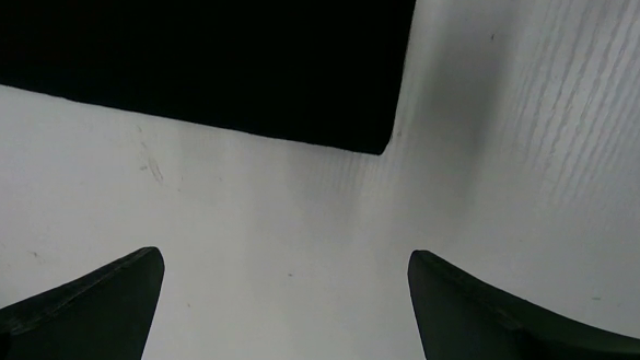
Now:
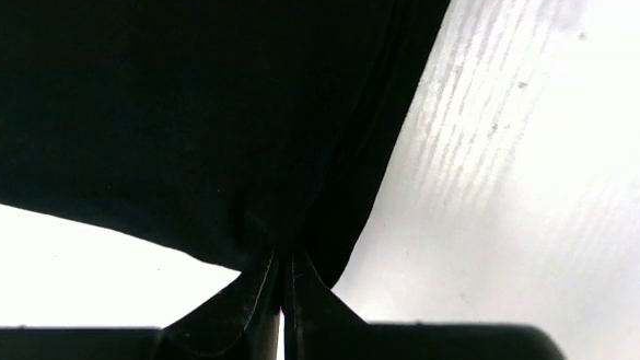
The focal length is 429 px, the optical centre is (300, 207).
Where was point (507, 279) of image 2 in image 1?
[511, 185]
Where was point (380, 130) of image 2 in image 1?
[388, 44]
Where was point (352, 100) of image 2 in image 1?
[363, 17]
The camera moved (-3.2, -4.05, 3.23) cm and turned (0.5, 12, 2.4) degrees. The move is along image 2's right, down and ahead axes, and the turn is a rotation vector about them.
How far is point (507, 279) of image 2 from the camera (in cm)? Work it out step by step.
In image 1: (511, 185)
Lens distortion: small
Corrected for the turn = (511, 185) rotated by (-0.5, -12, -2.4) degrees = (408, 184)
Disparity in x = 408 - 507 = -99 px
Pixels from centre = 408 - 300 = 108 px
Depth = (focal length * move right - pixels from centre * move ahead) / disparity = (429 * (-3.2) - 108 * 3.23) / (-99) = (-1372.8 - 348.84) / (-99) = -1721.64 / (-99) = 17.4 cm
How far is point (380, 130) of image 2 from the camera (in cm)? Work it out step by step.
In image 1: (388, 44)
Lens distortion: small
Corrected for the turn = (388, 44) rotated by (-0.5, -12, -2.4) degrees = (290, 50)
Disparity in x = 290 - 380 = -90 px
Pixels from centre = 290 - 300 = -10 px
Depth = (focal length * move right - pixels from centre * move ahead) / disparity = (429 * (-3.2) - (-10) * 3.23) / (-90) = (-1372.8 - (-32.3)) / (-90) = -1340.5 / (-90) = 14.9 cm
